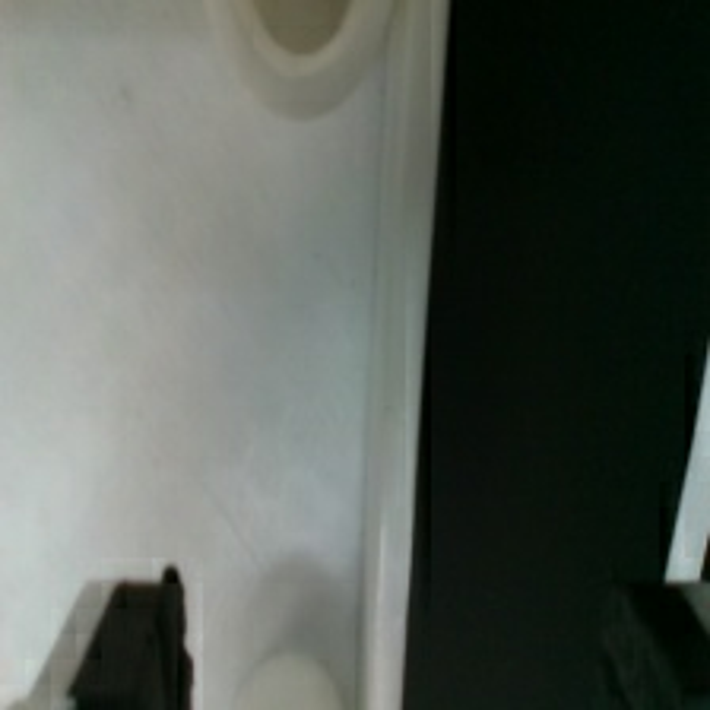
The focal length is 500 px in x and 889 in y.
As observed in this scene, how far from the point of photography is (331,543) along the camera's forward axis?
141 millimetres

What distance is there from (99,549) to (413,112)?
0.10 metres

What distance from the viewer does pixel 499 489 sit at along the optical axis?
5.58 inches

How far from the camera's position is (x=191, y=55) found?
0.371ft

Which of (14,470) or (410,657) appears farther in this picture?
(410,657)

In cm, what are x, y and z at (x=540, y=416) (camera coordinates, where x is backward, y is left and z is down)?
(-13.9, -5.0, 1.0)

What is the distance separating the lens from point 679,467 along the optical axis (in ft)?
0.48

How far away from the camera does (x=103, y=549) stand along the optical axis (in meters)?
0.13

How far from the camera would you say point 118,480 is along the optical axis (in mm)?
131

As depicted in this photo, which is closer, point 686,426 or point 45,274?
point 45,274

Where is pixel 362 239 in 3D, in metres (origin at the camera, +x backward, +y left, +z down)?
(-0.125, -0.001, -0.015)

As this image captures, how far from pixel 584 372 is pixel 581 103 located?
4.1 centimetres

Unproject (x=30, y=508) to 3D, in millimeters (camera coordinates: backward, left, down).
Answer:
(-130, 86, 23)

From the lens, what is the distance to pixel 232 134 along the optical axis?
11.7 cm

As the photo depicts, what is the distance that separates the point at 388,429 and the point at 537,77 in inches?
2.43

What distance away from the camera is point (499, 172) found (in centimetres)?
12.4

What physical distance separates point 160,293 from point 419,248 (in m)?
0.07

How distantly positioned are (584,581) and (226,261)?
0.380ft

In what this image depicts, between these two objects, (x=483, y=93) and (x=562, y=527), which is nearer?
(x=483, y=93)

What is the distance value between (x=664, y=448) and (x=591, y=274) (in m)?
0.04

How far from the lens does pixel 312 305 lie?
0.13 m
